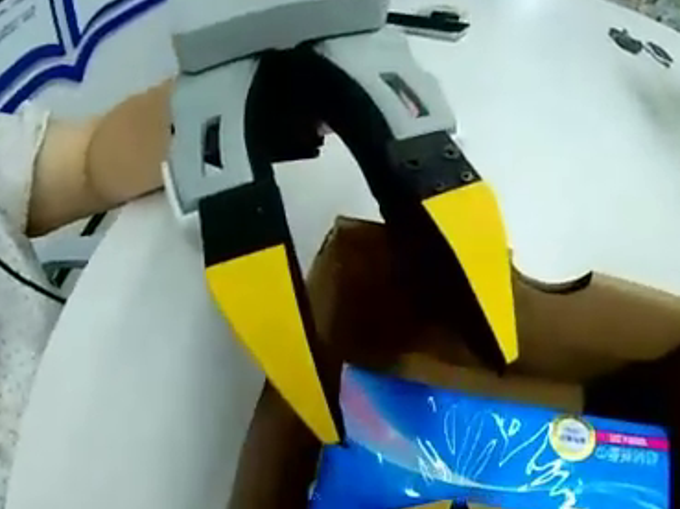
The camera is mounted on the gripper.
Operator: I need to know: is the spot at pixel column 148, row 312 nearer the camera than the blue soft pack @ column 496, row 461 is? Answer in JSON.
Robot: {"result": false}
Operator: between the spot at pixel column 461, row 454 and the spot at pixel column 564, row 115 which is further from camera
Answer in JSON.
Robot: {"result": "spot at pixel column 564, row 115"}
Operator: Tell me the distance between the spot at pixel column 515, row 192 and the blue soft pack @ column 496, row 461. (Unit: cm) Answer in JSON.
Robot: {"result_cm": 21.8}
Operator: Which is the closer of the two, the spot at pixel column 515, row 192 or the spot at pixel column 306, row 21? Answer in JSON.
Robot: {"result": "spot at pixel column 306, row 21"}
Operator: does the camera sit more than 20 cm from the spot at pixel column 421, row 163
Answer in JSON.
Robot: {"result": false}
Operator: Is the camera more than 10 cm away from the spot at pixel column 209, row 325? Answer in JSON.
Robot: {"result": true}
